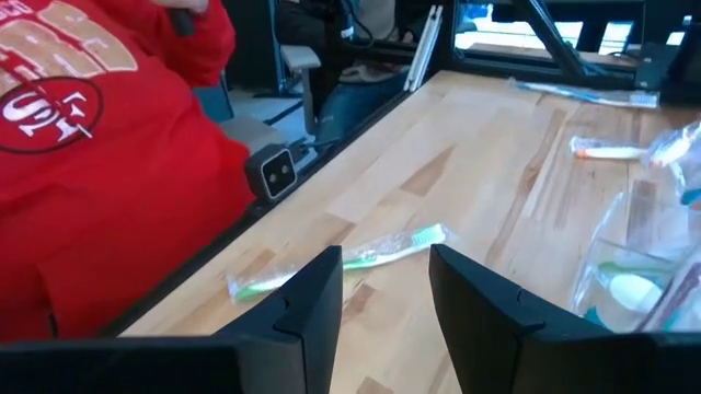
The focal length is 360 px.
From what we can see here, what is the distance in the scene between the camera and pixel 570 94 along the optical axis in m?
0.521

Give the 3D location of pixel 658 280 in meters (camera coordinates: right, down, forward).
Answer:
(0.143, 0.040, 0.166)

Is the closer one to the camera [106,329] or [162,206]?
[106,329]

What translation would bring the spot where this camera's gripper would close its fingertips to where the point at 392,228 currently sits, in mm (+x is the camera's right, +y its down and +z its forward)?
(23, 12, 235)

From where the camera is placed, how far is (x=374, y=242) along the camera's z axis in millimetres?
332

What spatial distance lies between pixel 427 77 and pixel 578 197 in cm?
35.9

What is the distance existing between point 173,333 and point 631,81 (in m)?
0.641

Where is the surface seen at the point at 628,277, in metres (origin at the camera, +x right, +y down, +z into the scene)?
(0.132, 0.040, 0.171)

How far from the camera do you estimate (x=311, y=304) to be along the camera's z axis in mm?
67

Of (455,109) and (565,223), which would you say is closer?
(565,223)

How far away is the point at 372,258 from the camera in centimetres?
31.4

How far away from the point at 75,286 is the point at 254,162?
28.4 cm

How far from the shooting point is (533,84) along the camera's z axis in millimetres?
561

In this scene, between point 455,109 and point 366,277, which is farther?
point 455,109

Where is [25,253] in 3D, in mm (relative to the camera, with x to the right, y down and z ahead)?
(-390, 67, 410)

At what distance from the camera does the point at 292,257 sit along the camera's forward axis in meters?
0.323

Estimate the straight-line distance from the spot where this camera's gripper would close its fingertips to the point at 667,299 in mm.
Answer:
142

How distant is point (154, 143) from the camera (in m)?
0.464

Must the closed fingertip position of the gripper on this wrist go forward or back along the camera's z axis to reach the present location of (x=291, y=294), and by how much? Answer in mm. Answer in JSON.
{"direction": "back", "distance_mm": 37}

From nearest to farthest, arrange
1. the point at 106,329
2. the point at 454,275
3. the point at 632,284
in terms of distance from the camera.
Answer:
the point at 454,275 → the point at 632,284 → the point at 106,329

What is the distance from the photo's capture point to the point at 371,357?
0.245 metres

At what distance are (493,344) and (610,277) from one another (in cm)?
15.1

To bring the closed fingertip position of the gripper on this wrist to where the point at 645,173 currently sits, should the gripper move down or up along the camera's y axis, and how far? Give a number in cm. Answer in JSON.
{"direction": "up", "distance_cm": 4.3}

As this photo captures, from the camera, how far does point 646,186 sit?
361 mm

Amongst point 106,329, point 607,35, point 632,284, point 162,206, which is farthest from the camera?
point 607,35

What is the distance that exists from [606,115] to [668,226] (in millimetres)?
213

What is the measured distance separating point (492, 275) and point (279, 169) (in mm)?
319
